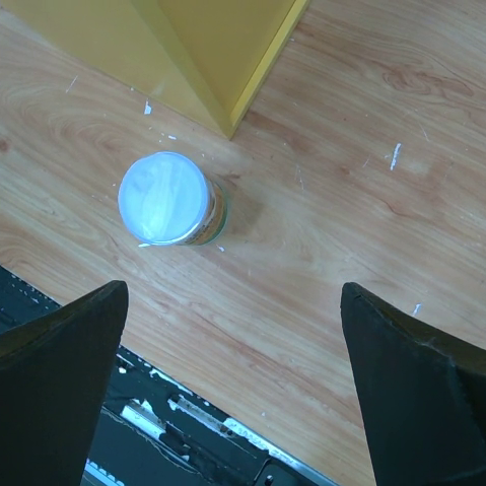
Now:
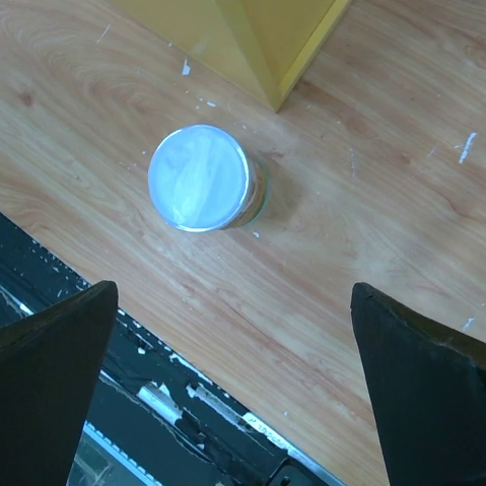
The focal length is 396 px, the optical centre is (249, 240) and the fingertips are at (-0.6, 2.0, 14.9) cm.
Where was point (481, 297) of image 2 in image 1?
[424, 285]
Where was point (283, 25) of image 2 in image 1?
[225, 65]
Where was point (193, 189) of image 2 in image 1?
[159, 207]
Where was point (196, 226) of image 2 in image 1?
[164, 239]
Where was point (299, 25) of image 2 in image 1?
[240, 65]
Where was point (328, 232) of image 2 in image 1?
[285, 240]
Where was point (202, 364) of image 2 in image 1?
[181, 376]
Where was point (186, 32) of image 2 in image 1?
[146, 78]
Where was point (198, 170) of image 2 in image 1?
[162, 190]
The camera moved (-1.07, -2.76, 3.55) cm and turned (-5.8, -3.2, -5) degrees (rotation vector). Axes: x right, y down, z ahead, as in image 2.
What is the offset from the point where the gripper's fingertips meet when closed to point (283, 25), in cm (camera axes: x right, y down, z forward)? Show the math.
In image 1: (225, 65)
Lens distortion: small
Without the rotation = (225, 65) rotated by (5.8, 3.2, 5) degrees = (264, 14)
Disparity in x = 264 − 283 = -19 px
Pixels from centre = 264 − 249 = 15 px
Depth = (focal length × move right − pixels from centre × move ahead) ÷ disparity = (396 × (-1.07) − 15 × 3.55) ÷ (-19) = (-423.72 − 53.25) ÷ (-19) = -476.97 ÷ (-19) = 25.1 cm
Right of the camera ≈ 2.2 cm
Down from the camera ≈ -13.8 cm
Offset = (right, down, depth) − fingertips = (2.2, -13.8, 25.1) − (-0.6, 2.0, 14.9) = (2.8, -15.8, 10.2) cm
Would the fingertips close on that exact spot? no
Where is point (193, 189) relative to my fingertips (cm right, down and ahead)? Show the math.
In image 1: (159, 207)
Lens distortion: small
Without the rotation = (159, 207) rotated by (5.8, 3.2, 5) degrees = (186, 160)
Disparity in y = 160 − 189 = -29 px
Pixels from centre = 160 − 240 = -80 px
Depth = (focal length × move down − pixels from centre × move ahead) ÷ disparity = (396 × (-2.76) − (-80) × 3.55) ÷ (-29) = (-1092.96 − (-284)) ÷ (-29) = -808.96 ÷ (-29) = 27.9 cm
Right of the camera = (x − centre x) × depth ÷ focal length = (193 − 249) × 27.9 ÷ 396 = -3.9 cm
Down from the camera = (y − centre y) × depth ÷ focal length = (189 − 240) × 27.9 ÷ 396 = -3.6 cm
Offset = (right, down, depth) − fingertips = (-3.9, -3.6, 27.9) − (-0.6, 2.0, 14.9) = (-3.3, -5.6, 13.0) cm
Would the fingertips close on that exact spot? no
